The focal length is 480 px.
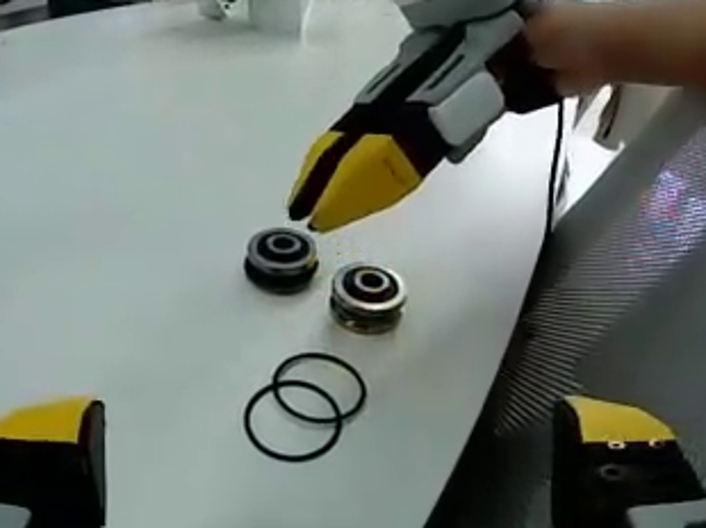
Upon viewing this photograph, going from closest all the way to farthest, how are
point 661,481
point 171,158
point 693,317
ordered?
point 661,481 → point 693,317 → point 171,158

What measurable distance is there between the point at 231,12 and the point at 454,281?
41.24 inches

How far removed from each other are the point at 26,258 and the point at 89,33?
0.795 metres

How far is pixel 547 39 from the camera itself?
0.219 m

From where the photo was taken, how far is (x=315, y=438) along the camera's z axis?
0.681 feet

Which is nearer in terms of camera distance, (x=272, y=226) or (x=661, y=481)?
(x=661, y=481)

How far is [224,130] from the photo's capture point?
1.503 ft

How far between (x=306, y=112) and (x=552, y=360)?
38.5 cm

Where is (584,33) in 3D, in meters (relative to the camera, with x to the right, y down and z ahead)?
(0.129, -0.122, 0.219)

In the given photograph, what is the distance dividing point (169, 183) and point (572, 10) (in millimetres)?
317

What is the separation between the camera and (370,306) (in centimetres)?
25.5

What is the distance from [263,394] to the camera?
0.221 m

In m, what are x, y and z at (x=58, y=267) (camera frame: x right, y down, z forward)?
(-0.186, 0.008, 0.265)

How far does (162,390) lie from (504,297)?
0.691 ft

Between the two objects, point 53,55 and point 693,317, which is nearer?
point 693,317

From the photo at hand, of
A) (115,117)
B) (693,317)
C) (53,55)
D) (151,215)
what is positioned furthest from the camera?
(53,55)

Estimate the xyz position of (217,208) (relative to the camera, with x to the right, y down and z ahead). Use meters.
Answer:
(-0.100, -0.040, 0.344)

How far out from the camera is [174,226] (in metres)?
0.319

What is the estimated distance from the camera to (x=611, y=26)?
22.1 centimetres

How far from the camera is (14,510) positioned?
0.059 m

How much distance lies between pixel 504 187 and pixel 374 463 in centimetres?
30.9

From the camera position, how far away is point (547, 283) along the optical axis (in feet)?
1.154

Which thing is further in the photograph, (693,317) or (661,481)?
(693,317)
